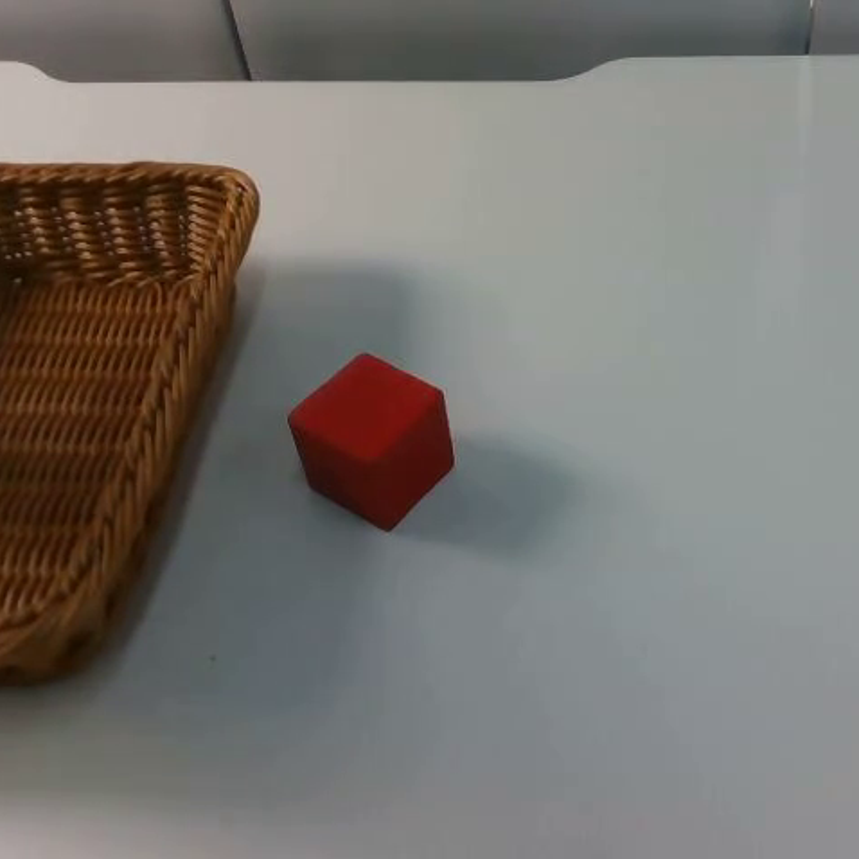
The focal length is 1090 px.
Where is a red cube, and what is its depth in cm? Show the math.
Location: (371, 432)
Opposite edges: (322, 384), (427, 490)
Size in the image = √((427 - 322)² + (490 - 384)²) = 149 px
Actual size ≈ 6.7 cm
Distance = focal length · actual size / size in the image = 1090 · 6.7 / 149 = 49.0 cm
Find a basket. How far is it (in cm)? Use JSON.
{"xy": [115, 257], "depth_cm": 60.5}
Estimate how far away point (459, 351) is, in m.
0.57
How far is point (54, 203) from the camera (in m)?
0.58
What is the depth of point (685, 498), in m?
0.50
